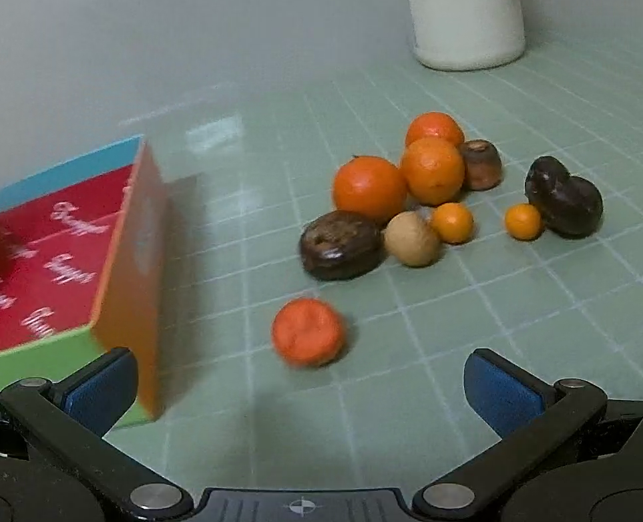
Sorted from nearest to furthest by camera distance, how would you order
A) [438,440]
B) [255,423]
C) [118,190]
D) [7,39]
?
[438,440] < [255,423] < [118,190] < [7,39]

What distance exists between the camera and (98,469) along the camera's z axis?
6.6 cm

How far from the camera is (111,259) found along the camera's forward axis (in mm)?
211

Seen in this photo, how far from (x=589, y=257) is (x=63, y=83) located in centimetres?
59.9

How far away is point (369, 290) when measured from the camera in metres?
0.241

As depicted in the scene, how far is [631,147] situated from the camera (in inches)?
11.31

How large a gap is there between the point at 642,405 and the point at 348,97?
0.446 meters

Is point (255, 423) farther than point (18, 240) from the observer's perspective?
No

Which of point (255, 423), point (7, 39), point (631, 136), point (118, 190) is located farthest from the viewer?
point (7, 39)

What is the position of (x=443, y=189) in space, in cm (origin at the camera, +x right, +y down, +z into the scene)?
(6.8, -3.9, 27.2)

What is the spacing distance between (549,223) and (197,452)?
0.191 m

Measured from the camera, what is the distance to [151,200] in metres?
0.317

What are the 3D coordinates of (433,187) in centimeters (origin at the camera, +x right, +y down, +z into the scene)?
(6.2, -4.0, 27.2)

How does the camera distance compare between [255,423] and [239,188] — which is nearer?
[255,423]

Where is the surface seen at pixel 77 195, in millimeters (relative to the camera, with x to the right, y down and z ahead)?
(-195, -50, 365)

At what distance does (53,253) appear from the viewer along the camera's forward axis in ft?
1.151

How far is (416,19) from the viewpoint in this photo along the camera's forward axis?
470mm

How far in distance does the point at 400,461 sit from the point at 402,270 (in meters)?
0.109

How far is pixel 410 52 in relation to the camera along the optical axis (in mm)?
571

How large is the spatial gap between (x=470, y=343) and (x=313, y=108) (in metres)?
0.346

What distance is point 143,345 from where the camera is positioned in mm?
219
